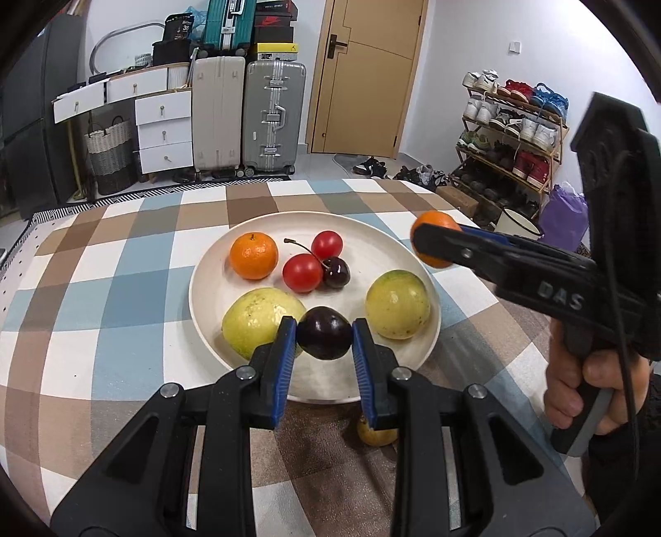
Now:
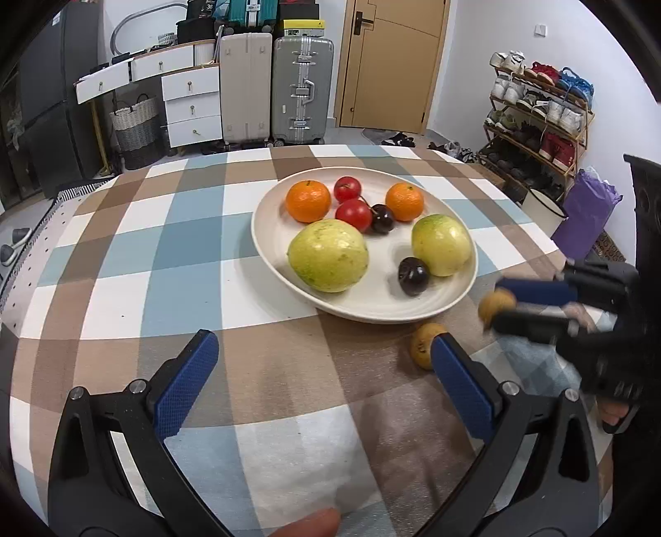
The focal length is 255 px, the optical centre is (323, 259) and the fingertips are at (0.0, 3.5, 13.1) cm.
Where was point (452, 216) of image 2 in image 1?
[412, 268]
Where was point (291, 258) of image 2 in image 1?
[225, 335]
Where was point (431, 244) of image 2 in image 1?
[386, 307]
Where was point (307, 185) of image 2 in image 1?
[250, 239]
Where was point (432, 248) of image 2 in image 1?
[387, 310]
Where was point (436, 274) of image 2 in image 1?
[393, 337]
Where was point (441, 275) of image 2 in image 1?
[398, 338]
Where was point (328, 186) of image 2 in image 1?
[276, 238]
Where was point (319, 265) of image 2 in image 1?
[253, 344]
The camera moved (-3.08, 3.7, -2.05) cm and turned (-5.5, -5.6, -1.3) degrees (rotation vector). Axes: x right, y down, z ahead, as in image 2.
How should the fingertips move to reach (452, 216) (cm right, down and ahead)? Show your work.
In image 1: (412, 268)
Lens distortion: too large to triangulate
Depth by eye ≈ 30.0 cm
Right of the camera ≈ 16.8 cm
Down from the camera ≈ -5.7 cm
From the fingertips = (right, down, depth) - fingertips = (16.8, -5.7, 30.0) - (0.0, 3.5, 13.1) = (16.8, -9.2, 16.9) cm
Between the fingers? no
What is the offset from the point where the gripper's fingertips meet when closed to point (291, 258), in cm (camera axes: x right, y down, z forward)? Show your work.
In image 1: (225, 335)
Lens distortion: too large to triangulate
Depth by eye ≈ 20.6 cm
Right of the camera = (x - centre x) × depth / focal length = (291 - 323) × 20.6 / 255 = -2.6 cm
Down from the camera = (y - centre y) × depth / focal length = (258 - 259) × 20.6 / 255 = -0.1 cm
From the fingertips = (right, down, depth) - fingertips = (-2.6, -0.1, 20.6) - (0.0, 3.5, 13.1) = (-2.6, -3.6, 7.5) cm
Between the fingers? no
